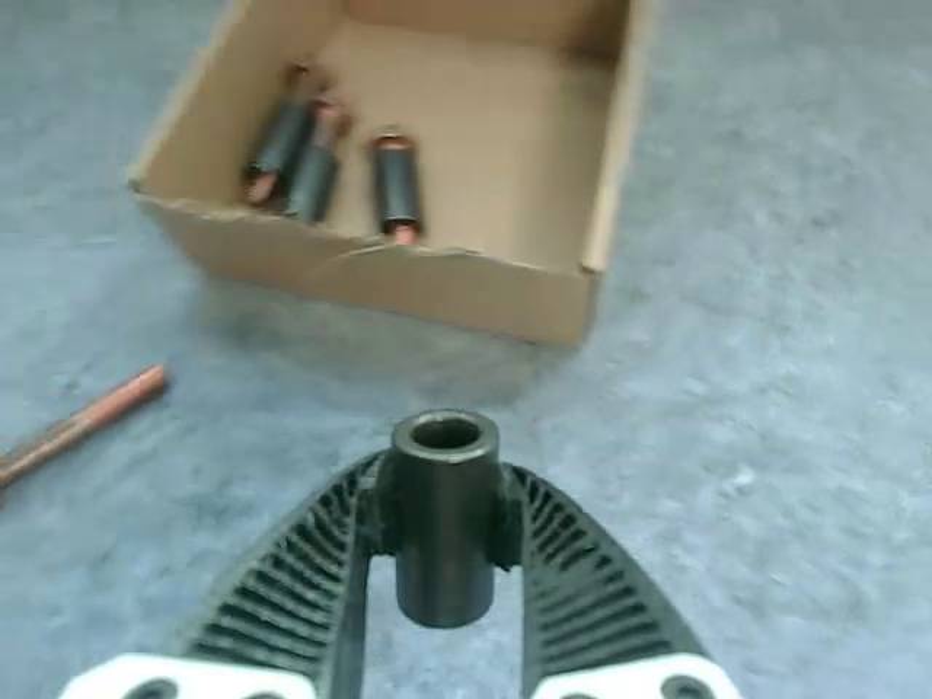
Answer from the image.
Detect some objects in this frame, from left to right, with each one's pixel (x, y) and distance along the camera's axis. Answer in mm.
- black cylinder with copper rod: [61, 436], 221 mm
- black cylinder with copper rod: [268, 172], 259 mm
- black cylinder with copper rod: [309, 197], 254 mm
- copper rod: [332, 115], 275 mm
- black cylinder with copper rod: [393, 153], 259 mm
- cardboard box: [522, 115], 289 mm

